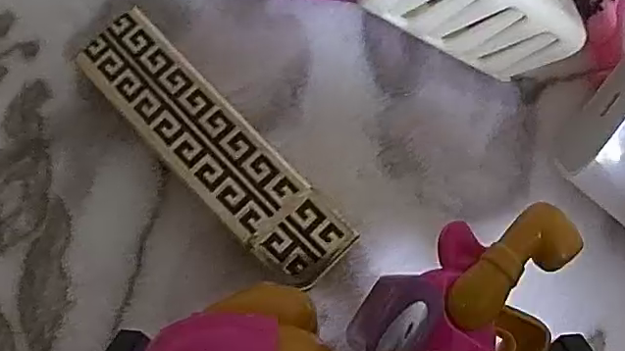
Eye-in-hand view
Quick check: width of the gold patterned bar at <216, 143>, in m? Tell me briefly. The physical width of the gold patterned bar at <216, 143> comes out to 0.020 metres.
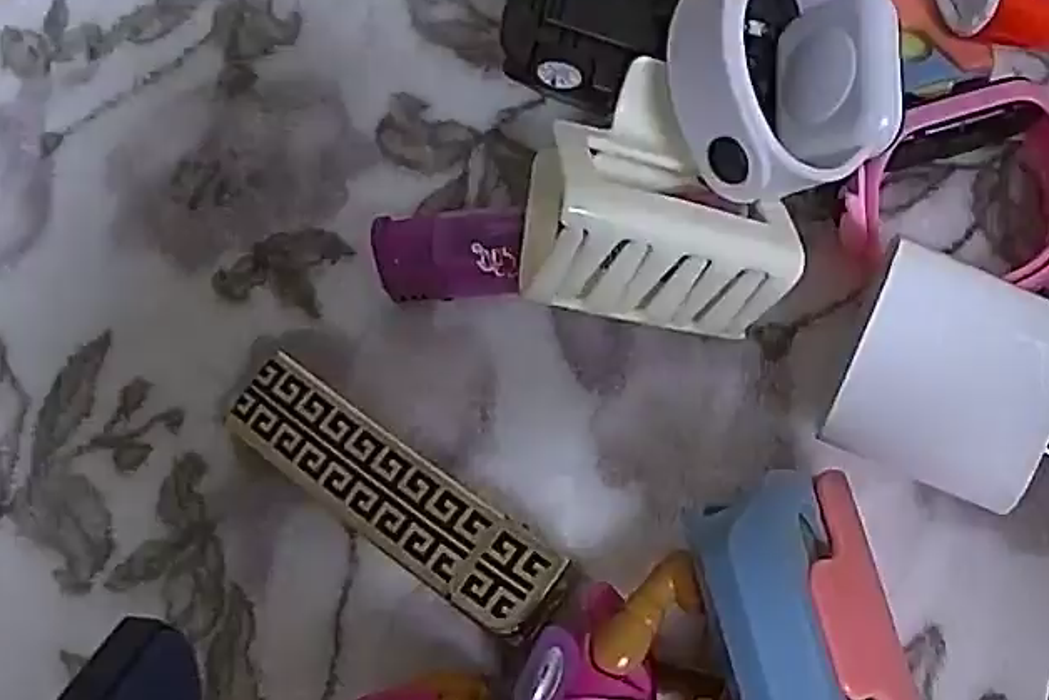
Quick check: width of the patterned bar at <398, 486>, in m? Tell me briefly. The physical width of the patterned bar at <398, 486> comes out to 0.020 metres.
